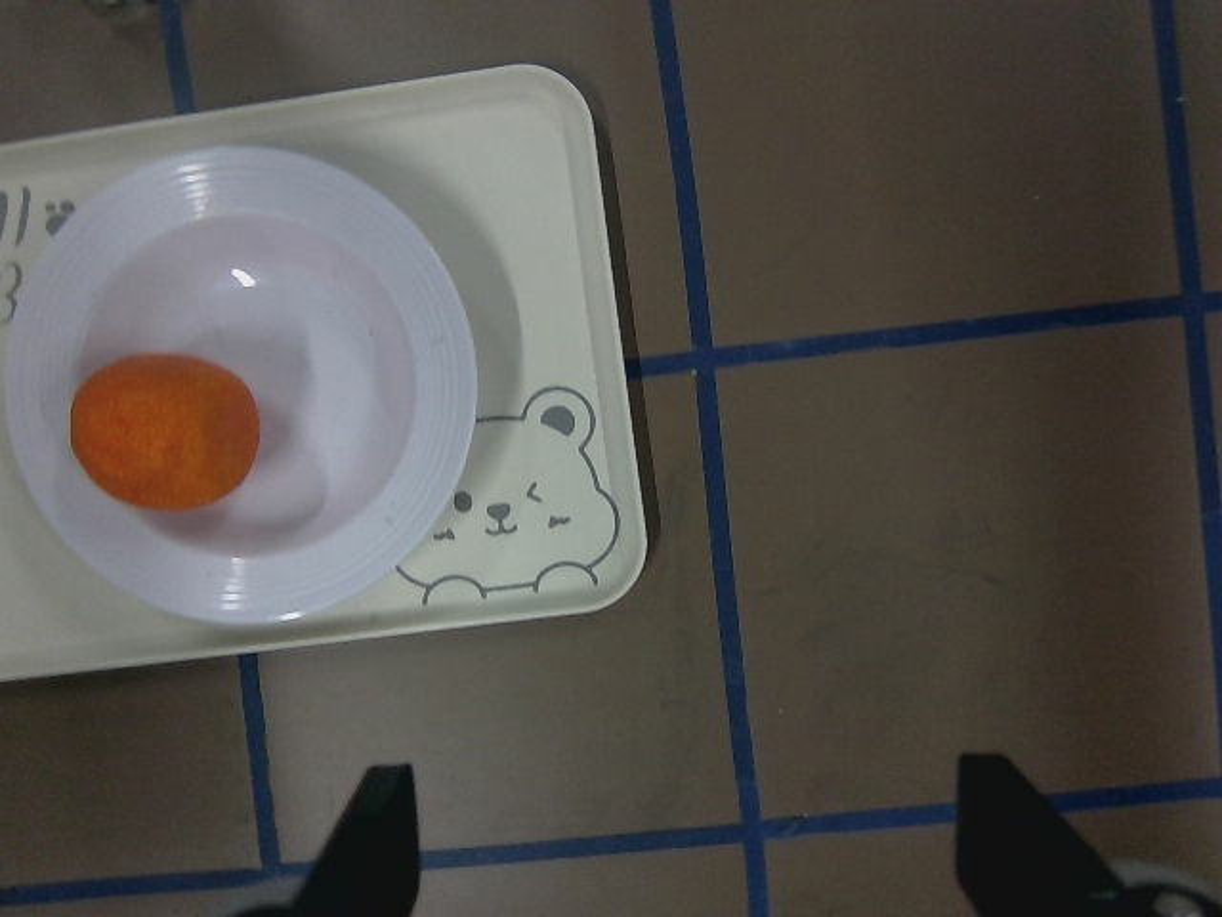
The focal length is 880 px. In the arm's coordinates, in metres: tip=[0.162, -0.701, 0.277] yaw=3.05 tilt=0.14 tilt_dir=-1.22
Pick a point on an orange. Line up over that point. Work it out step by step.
Orange: at (163, 421)
Where the gripper would land: (676, 595)
Error right in the picture: about -0.221 m
Error up in the picture: about 0.085 m
Picture right, in the arm's axes = (cos(yaw), sin(yaw)) = (cos(3.05), sin(3.05)) = (-0.996, 0.091)
Picture up, in the arm's axes = (-sin(yaw), cos(yaw)) = (-0.091, -0.996)
Move = error right * picture right + error up * picture up = -0.221 * (-0.996, 0.091) + 0.085 * (-0.091, -0.996) = (0.212, -0.105) m
Target = tip + move = (0.162, -0.701) + (0.212, -0.105) = (0.374, -0.806) m
Distance to move = sqrt(0.212^2 + (-0.105)^2) = 0.237 m
Lined up to begin with (within 0.02 m)? 0.237 >= 0.02, so no
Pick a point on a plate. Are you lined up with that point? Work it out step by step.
Plate: at (252, 258)
Where the gripper would land: (676, 595)
Error right in the picture: about -0.205 m
Error up in the picture: about 0.169 m
Picture right, in the arm's axes = (cos(yaw), sin(yaw)) = (cos(3.05), sin(3.05)) = (-0.996, 0.091)
Picture up, in the arm's axes = (-sin(yaw), cos(yaw)) = (-0.091, -0.996)
Move = error right * picture right + error up * picture up = -0.205 * (-0.996, 0.091) + 0.169 * (-0.091, -0.996) = (0.189, -0.187) m
Target = tip + move = (0.162, -0.701) + (0.189, -0.187) = (0.351, -0.888) m
Distance to move = sqrt(0.189^2 + (-0.187)^2) = 0.266 m
Lined up (within 0.02 m)? 0.266 >= 0.02, so no
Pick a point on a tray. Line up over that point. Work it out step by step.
Tray: at (485, 153)
Where the gripper would land: (676, 595)
Error right in the picture: about -0.088 m
Error up in the picture: about 0.217 m
Picture right, in the arm's axes = (cos(yaw), sin(yaw)) = (cos(3.05), sin(3.05)) = (-0.996, 0.091)
Picture up, in the arm's axes = (-sin(yaw), cos(yaw)) = (-0.091, -0.996)
Move = error right * picture right + error up * picture up = -0.088 * (-0.996, 0.091) + 0.217 * (-0.091, -0.996) = (0.068, -0.224) m
Target = tip + move = (0.162, -0.701) + (0.068, -0.224) = (0.230, -0.925) m
Distance to move = sqrt(0.068^2 + (-0.224)^2) = 0.234 m
Lined up to begin with (within 0.02 m)? 0.234 >= 0.02, so no
